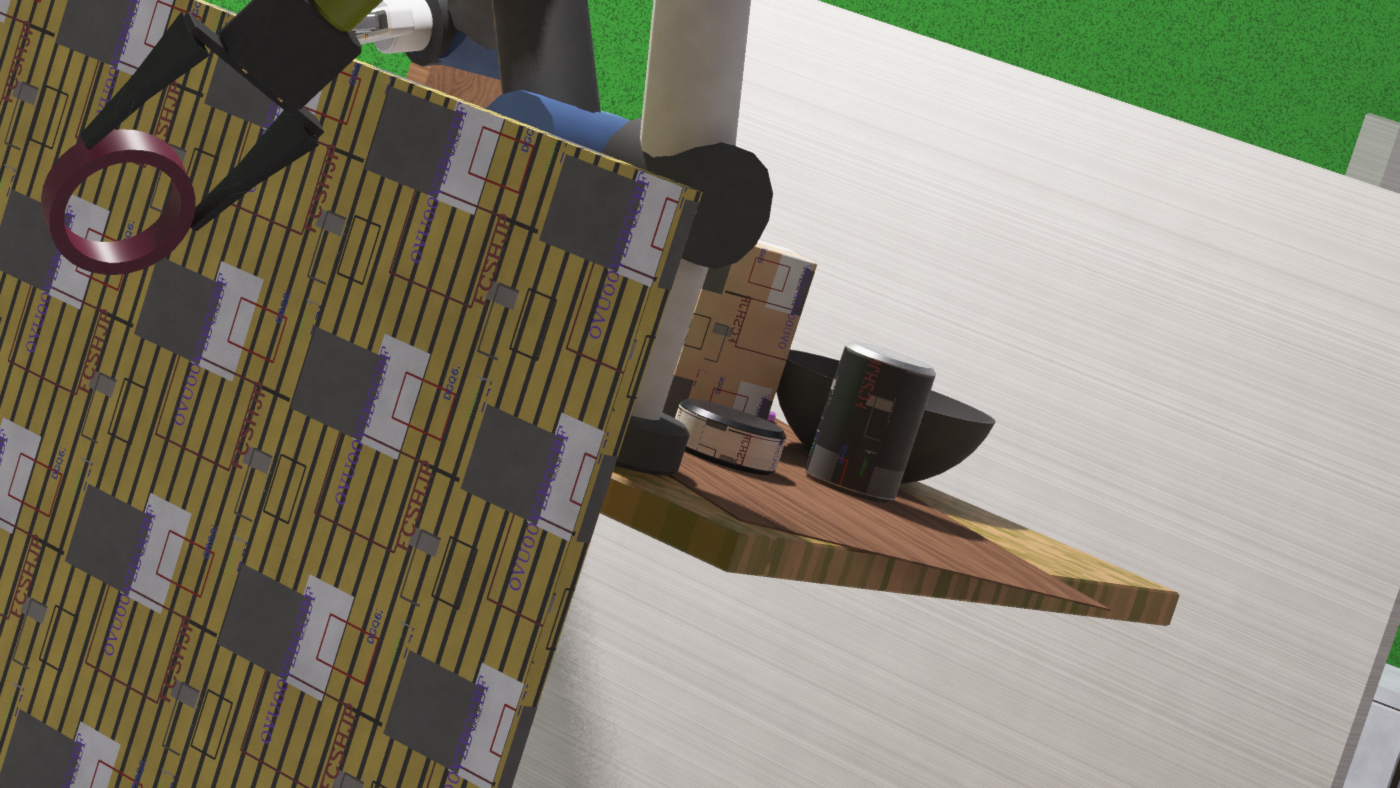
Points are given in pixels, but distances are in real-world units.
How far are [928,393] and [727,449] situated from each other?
0.596 feet

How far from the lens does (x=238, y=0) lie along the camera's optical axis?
223.33 inches

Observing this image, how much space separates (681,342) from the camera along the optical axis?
2841 mm

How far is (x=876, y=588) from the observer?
2825mm

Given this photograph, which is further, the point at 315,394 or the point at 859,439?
the point at 859,439

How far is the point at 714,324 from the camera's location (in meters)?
3.153

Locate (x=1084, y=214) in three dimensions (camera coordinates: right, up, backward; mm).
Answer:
(347, 162, -3590)

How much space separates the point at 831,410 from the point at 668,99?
0.372 meters

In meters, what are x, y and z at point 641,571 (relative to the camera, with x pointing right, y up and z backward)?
(-0.057, -0.173, -3.873)

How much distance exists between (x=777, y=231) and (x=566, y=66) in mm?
502

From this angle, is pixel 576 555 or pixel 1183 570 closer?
pixel 576 555

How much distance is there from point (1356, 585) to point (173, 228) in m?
1.233

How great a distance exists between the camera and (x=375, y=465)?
105.05 inches

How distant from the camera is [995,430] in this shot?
3.625 m

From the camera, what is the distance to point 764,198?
2.824 meters

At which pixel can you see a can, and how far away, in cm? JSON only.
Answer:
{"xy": [870, 422], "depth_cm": 304.5}

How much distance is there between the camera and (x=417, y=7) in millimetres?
3676

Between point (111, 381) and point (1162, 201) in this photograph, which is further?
point (1162, 201)
